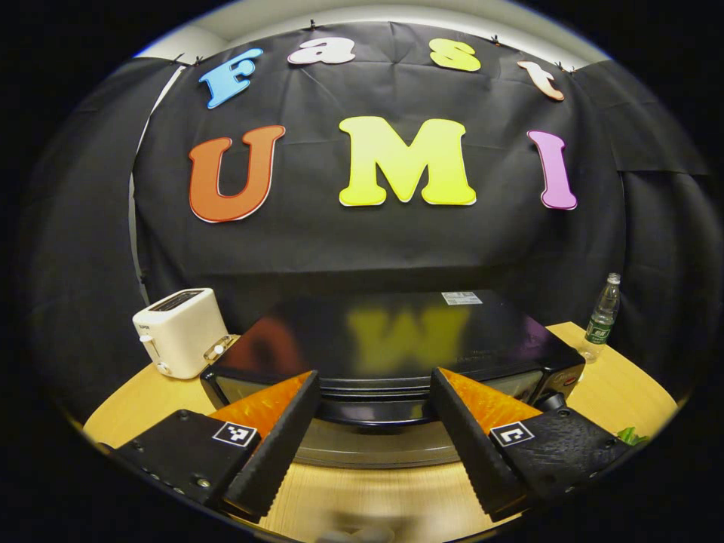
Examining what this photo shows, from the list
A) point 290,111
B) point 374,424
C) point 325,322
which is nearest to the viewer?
point 374,424

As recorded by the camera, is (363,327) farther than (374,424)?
Yes

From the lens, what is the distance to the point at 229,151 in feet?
1.60

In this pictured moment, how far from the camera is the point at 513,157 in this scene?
474 millimetres

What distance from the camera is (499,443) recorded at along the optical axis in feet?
0.17

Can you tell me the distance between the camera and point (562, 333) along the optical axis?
0.40m

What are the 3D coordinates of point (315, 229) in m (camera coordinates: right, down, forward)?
(-0.102, -0.103, 0.510)

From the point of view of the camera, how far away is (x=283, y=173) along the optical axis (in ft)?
1.64

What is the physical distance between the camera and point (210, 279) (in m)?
0.53

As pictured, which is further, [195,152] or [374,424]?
[195,152]

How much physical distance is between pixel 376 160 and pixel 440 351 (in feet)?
1.59

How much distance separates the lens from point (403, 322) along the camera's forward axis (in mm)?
219

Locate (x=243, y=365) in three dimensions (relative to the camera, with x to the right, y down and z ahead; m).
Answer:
(-0.091, 0.080, 0.155)

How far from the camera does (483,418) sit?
75mm

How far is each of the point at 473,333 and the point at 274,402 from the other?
0.547 feet

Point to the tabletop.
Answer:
(367,498)

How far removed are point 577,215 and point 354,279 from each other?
680 mm

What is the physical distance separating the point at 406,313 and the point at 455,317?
2.01 inches
